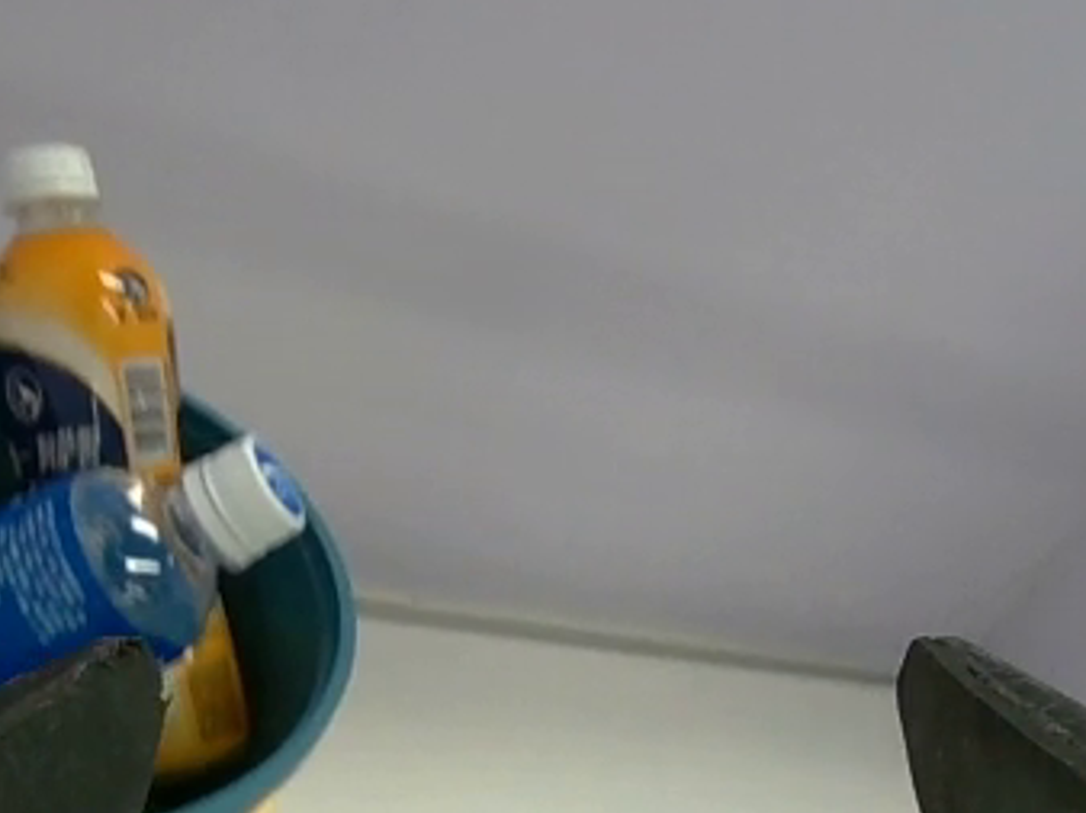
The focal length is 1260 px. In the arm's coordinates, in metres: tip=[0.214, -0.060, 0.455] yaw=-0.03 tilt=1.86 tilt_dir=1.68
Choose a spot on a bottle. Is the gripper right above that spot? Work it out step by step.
Bottle: pixel (69, 319)
Going straight down, the gripper lands: below the image
Offset right in the image: about -0.113 m
Offset up in the image: about 0.255 m
Image right, in the arm's axes = (cos(yaw), sin(yaw)) = (cos(-0.03), sin(-0.03)) = (1.000, -0.030)
Image up, in the arm's axes = (-sin(yaw), cos(yaw)) = (0.030, 1.000)
Move = offset right * image right + offset up * image up = -0.113 * (1.000, -0.030) + 0.255 * (0.030, 1.000) = (-0.105, 0.258) m
Target = tip + move = (0.214, -0.060) + (-0.105, 0.258) = (0.109, 0.198) m
Length of the move = sqrt((-0.105)^2 + 0.258^2) = 0.279 m
Lined up (within 0.02 m)? 0.279 >= 0.02, so no
